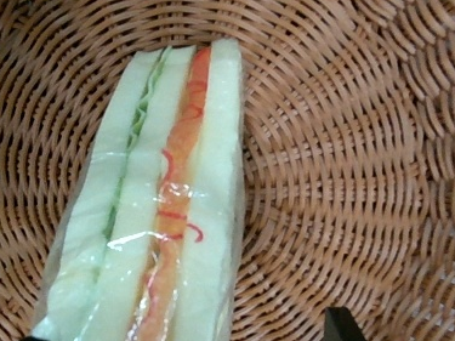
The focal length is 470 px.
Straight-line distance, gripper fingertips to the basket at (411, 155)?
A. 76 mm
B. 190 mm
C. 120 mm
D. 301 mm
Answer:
C
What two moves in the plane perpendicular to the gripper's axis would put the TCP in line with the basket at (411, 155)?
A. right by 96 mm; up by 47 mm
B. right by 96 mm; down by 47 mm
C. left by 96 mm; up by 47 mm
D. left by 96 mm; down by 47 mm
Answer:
A
